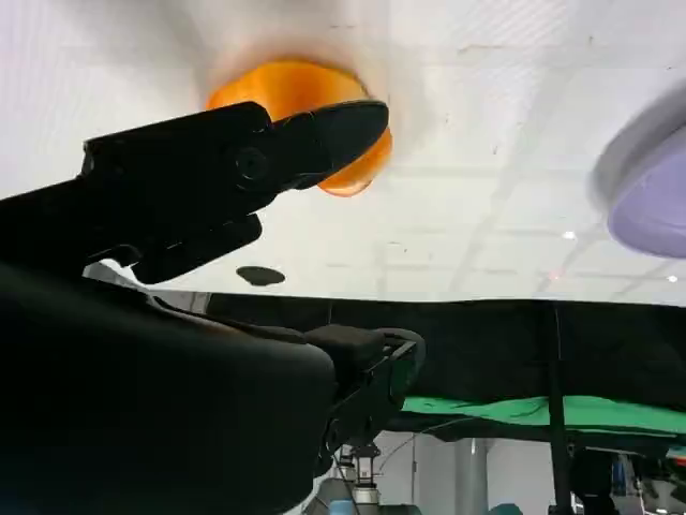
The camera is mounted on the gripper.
> Which one is less deep in the scene, the point at column 411, row 190 or the bread at column 322, row 90?
The bread at column 322, row 90.
> At what distance from the camera does the point at column 510, row 79 appear? Round it.
21 cm.
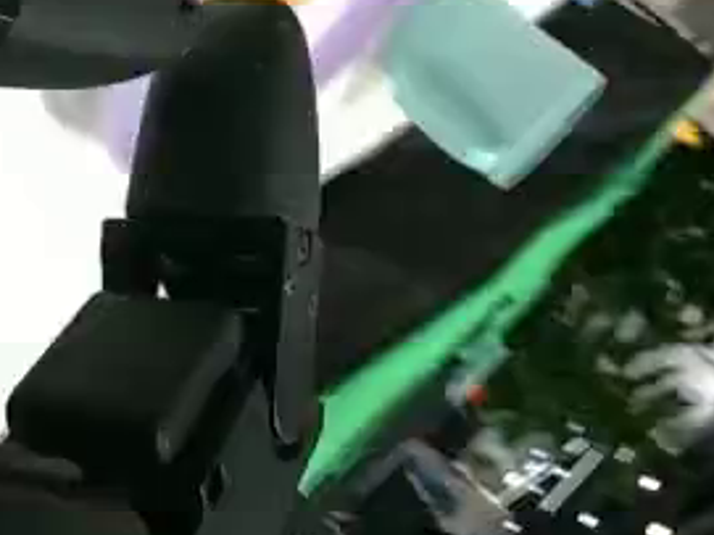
> Which one is less deep in the scene, the point at column 628, row 372 or the mug at column 488, row 75?
The mug at column 488, row 75.
> At what distance from the camera does the point at column 591, row 322 appear? Round it.
444 cm.
